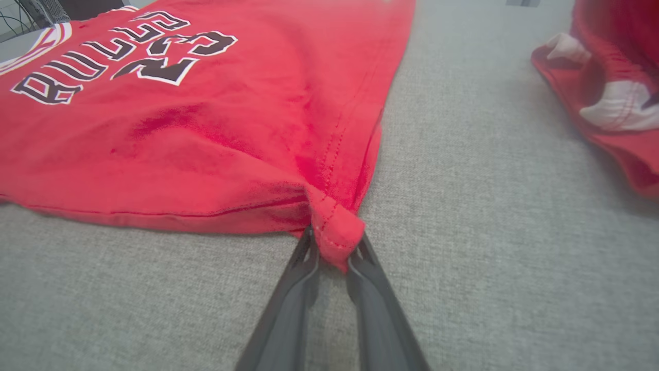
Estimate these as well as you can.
Prompt: The crumpled garment @ (607, 93) — depth? Use a full sentence.
Response: The distance between the lens and the crumpled garment @ (607, 93) is 4.3 inches.

Prompt: What's the depth to point (178, 285)? Use a full sentence.
Response: From the lens, point (178, 285) is about 4.1 inches away.

Prompt: Of point (137, 277) and point (341, 355), which has the smaller depth? Use a full sentence.
Response: Of the two, point (137, 277) and point (341, 355), the one nearest the camera is point (341, 355).

Prompt: Not the pixel distance, the real one: how far is point (413, 293) from the crumpled garment @ (607, 93)? Use a full sentence.
Response: The straight-line distance between point (413, 293) and the crumpled garment @ (607, 93) is 5.0 inches.

Prompt: What margin of depth does point (107, 95) have over point (294, 264)? Use a full sentence.
Response: The camera's distance to point (107, 95) is greater than its distance to point (294, 264) by 2.8 inches.

Prompt: How far away does point (422, 113) sit from the point where this was shot? Use a full sentence.
Response: The photo places point (422, 113) at a depth of 5.8 inches.

